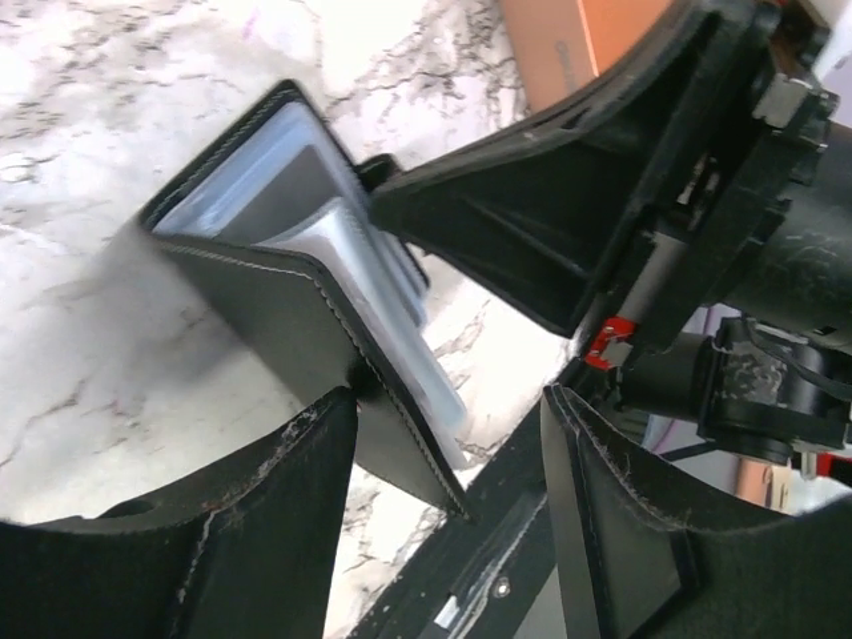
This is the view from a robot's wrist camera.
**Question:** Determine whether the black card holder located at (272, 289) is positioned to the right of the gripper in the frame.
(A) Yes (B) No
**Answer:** B

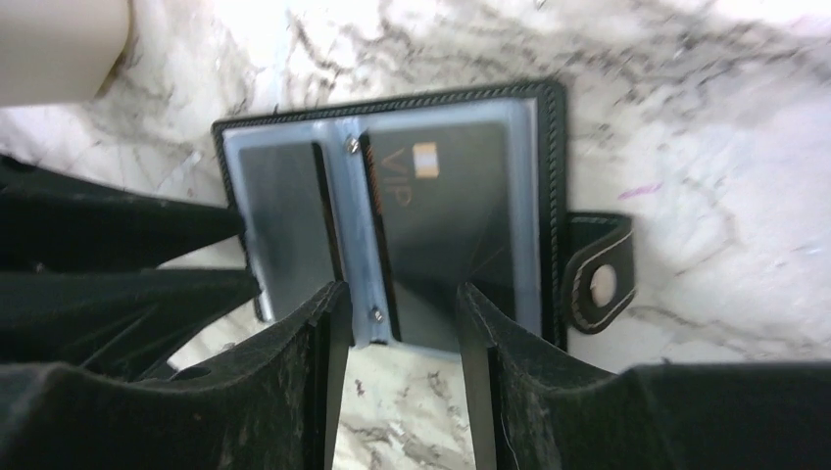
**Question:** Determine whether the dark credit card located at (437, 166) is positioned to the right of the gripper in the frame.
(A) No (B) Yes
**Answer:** B

